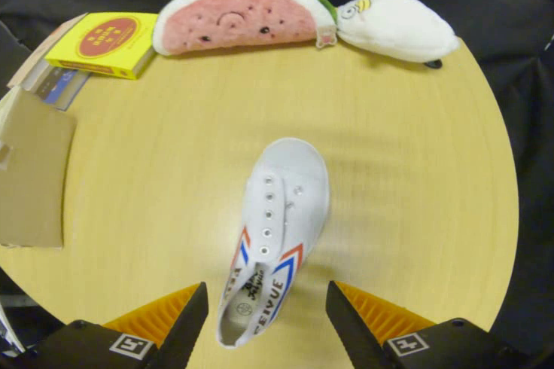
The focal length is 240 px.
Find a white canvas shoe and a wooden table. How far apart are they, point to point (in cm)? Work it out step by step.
White canvas shoe: pixel (277, 231), depth ≈ 20.1 cm
Wooden table: pixel (400, 156), depth ≈ 26.0 cm
Offset in the image plane ≈ 17.1 cm
Depth offset = 26.0 − 20.1 = 5.9 cm
Distance = √(offset in the image plane² + depth offset²) = √(17.1² + 5.9²) = 18.1 cm
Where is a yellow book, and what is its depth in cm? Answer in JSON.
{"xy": [106, 43], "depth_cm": 30.0}
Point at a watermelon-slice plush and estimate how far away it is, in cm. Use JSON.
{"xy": [243, 16], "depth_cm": 24.9}
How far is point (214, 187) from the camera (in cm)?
27.0
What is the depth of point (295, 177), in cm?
22.0
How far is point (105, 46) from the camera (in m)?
0.299
